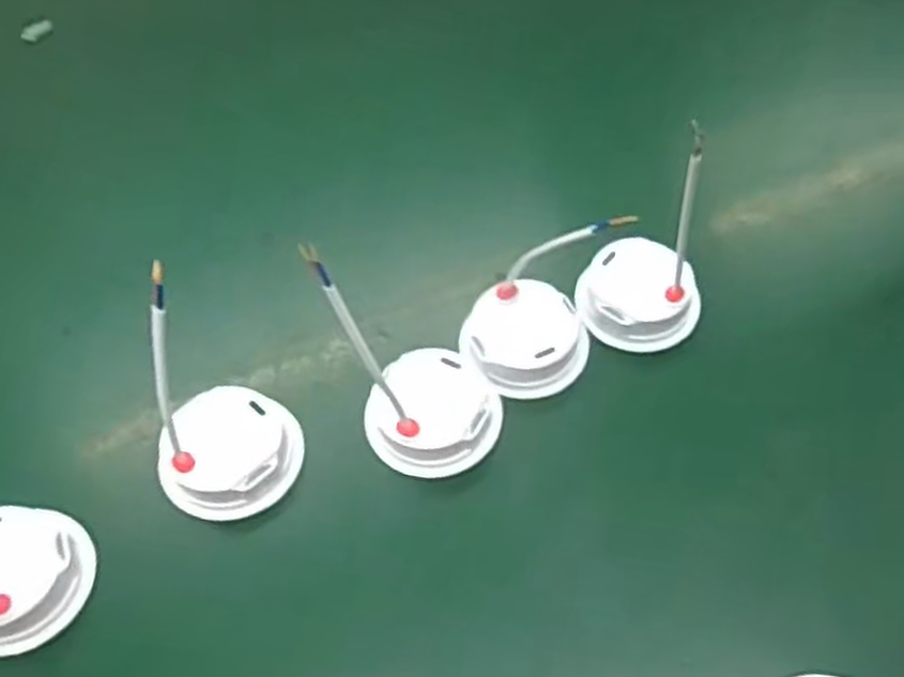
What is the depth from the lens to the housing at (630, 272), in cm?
45.5
